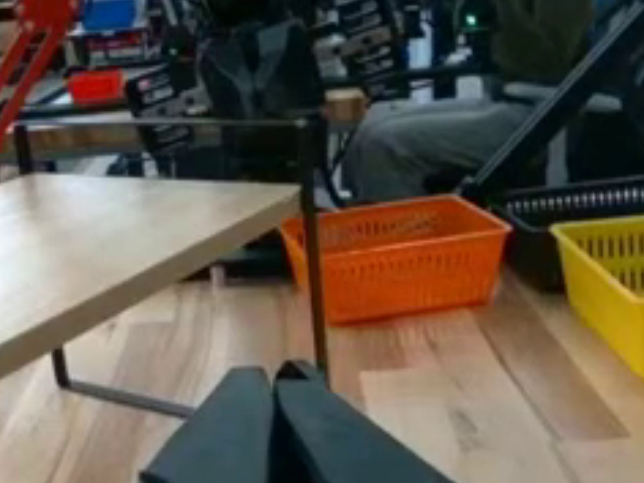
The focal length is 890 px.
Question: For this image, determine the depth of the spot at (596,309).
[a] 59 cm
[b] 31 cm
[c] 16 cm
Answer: [a] 59 cm

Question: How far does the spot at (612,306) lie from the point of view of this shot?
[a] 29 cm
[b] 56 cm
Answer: [b] 56 cm

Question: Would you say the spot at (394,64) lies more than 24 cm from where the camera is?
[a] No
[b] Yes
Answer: [b] Yes

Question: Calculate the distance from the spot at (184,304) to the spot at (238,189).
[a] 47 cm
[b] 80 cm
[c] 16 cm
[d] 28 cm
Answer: [d] 28 cm

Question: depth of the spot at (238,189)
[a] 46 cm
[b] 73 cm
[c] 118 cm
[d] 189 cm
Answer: [a] 46 cm

